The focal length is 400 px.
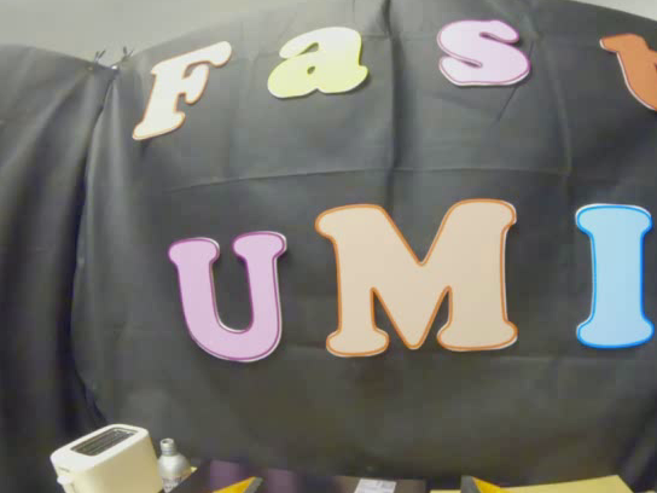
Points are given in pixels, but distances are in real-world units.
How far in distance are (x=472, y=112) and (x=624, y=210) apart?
1.169ft

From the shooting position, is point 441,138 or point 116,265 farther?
point 116,265

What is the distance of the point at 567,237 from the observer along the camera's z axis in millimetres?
623

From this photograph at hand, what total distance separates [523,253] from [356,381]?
413 mm

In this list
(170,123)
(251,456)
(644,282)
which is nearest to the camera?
(644,282)

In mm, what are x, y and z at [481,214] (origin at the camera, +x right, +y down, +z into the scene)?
(265, -74, 663)

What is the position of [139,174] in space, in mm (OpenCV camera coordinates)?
(-462, -224, 886)

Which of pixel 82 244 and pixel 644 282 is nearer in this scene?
pixel 644 282

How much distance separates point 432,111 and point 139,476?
3.137 feet

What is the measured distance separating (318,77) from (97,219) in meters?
0.663

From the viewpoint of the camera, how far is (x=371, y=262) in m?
0.707

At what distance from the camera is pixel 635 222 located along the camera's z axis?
1.931 ft

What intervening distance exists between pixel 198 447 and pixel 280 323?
0.428m

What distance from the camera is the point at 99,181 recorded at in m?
0.931

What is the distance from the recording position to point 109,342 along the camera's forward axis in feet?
2.857

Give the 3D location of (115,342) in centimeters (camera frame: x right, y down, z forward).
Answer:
(-54.3, 24.2, 86.6)

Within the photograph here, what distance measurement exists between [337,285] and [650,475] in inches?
34.03

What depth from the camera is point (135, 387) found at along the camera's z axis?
33.16 inches

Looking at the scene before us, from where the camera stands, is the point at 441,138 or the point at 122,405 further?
the point at 122,405

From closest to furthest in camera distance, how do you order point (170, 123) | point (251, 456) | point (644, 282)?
point (644, 282)
point (251, 456)
point (170, 123)

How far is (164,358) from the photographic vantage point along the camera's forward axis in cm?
82.4

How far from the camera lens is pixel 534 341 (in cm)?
62.5

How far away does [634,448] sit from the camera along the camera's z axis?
0.533 metres
